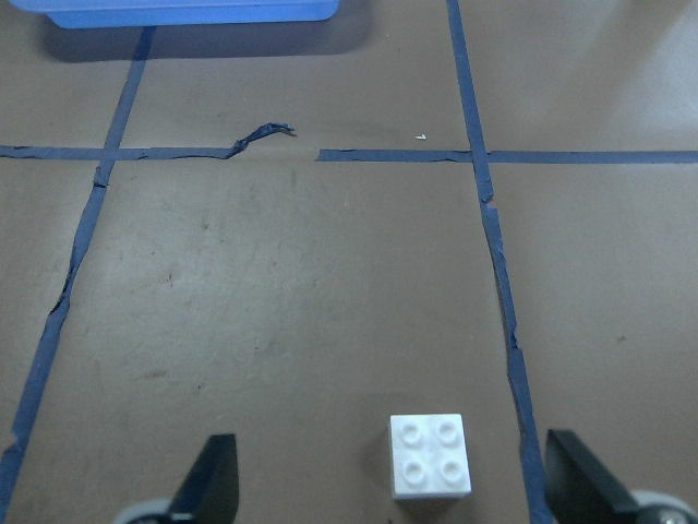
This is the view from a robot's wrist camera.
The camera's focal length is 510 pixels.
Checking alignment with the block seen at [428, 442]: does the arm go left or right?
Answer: right
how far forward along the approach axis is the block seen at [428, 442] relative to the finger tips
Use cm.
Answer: 5.5
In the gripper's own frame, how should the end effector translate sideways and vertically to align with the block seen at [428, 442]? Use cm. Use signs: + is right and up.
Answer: [2.1, -2.6]
